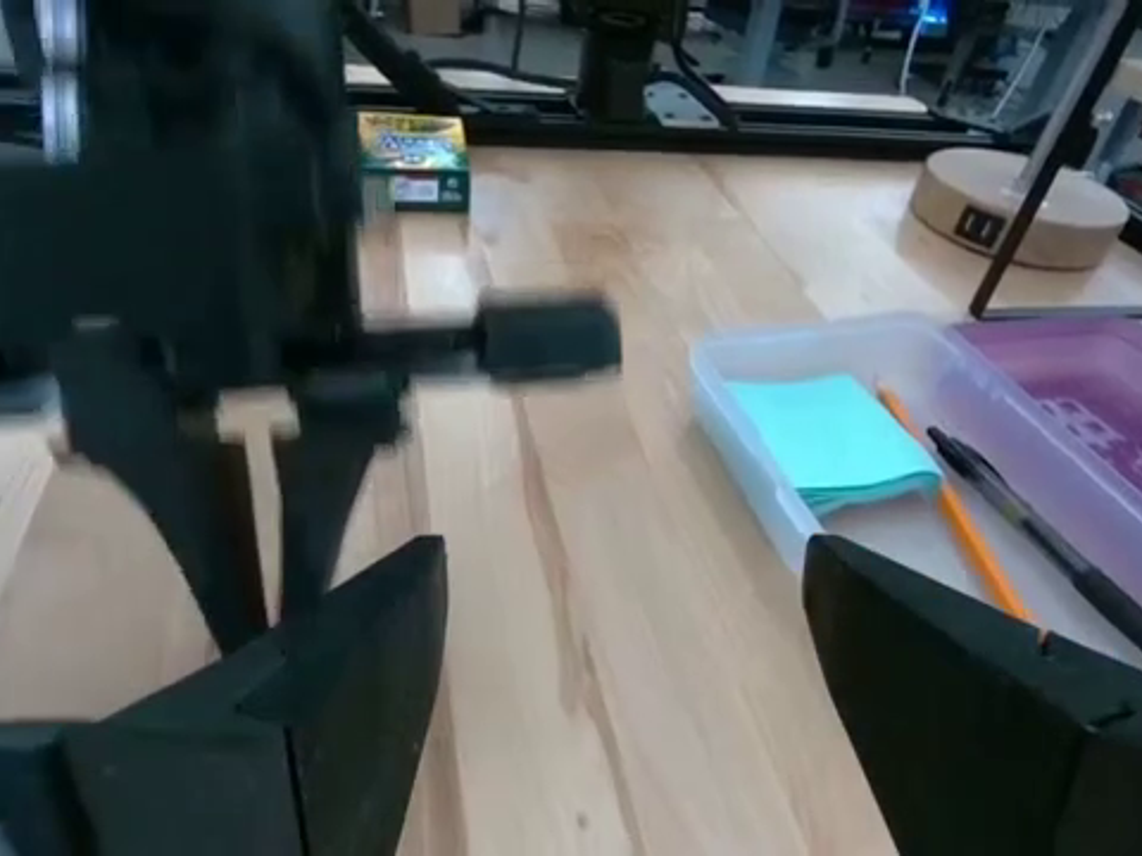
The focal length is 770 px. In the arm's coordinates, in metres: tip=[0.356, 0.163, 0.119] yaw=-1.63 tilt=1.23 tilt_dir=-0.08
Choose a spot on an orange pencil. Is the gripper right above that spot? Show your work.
Orange pencil: pixel (957, 524)
Spot straight below the gripper: below the picture
Offset right in the picture ≈ 0.162 m
Offset up in the picture ≈ 0.140 m
Picture right, in the arm's axes = (cos(yaw), sin(yaw)) = (cos(-1.63), sin(-1.63)) = (-0.059, -0.998)
Picture up, in the arm's axes = (-sin(yaw), cos(yaw)) = (0.998, -0.059)
Move = offset right × picture right + offset up × picture up = 0.162 × (-0.059, -0.998) + 0.140 × (0.998, -0.059) = (0.130, -0.170) m
Goal = tip + move = (0.356, 0.163) + (0.130, -0.170) = (0.486, -0.007) m
Length of the move = √(0.130² + (-0.170)²) = 0.214 m
Lined up (within 0.02 m)? 0.214 ≥ 0.02, so no
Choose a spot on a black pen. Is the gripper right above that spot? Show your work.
Black pen: pixel (1045, 555)
Spot straight below the gripper: below the picture
Offset right in the picture ≈ 0.193 m
Offset up in the picture ≈ 0.128 m
Picture right, in the arm's axes = (cos(yaw), sin(yaw)) = (cos(-1.63), sin(-1.63)) = (-0.059, -0.998)
Picture up, in the arm's axes = (-sin(yaw), cos(yaw)) = (0.998, -0.059)
Move = offset right × picture right + offset up × picture up = 0.193 × (-0.059, -0.998) + 0.128 × (0.998, -0.059) = (0.116, -0.200) m
Goal = tip + move = (0.356, 0.163) + (0.116, -0.200) = (0.472, -0.037) m
Length of the move = √(0.116² + (-0.200)²) = 0.231 m
Lined up (within 0.02 m)? 0.231 ≥ 0.02, so no
